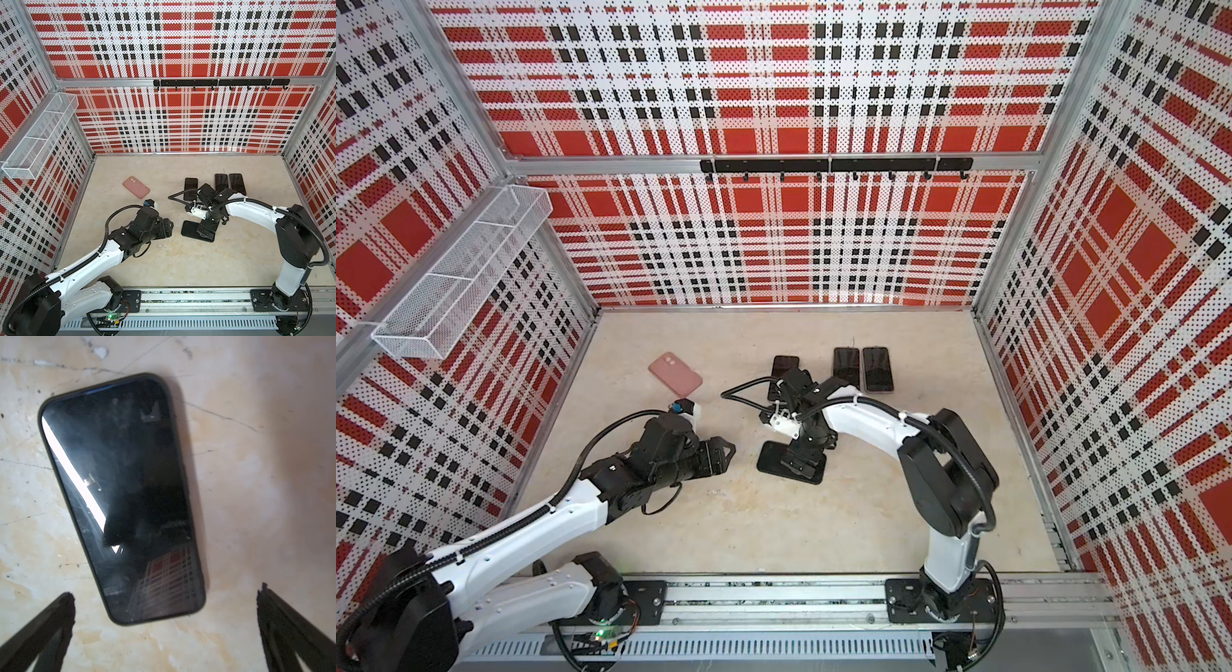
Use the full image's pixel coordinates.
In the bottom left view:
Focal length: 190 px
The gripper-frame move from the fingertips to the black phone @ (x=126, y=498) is 2 centimetres left, 4 centimetres up and 4 centimetres forward.
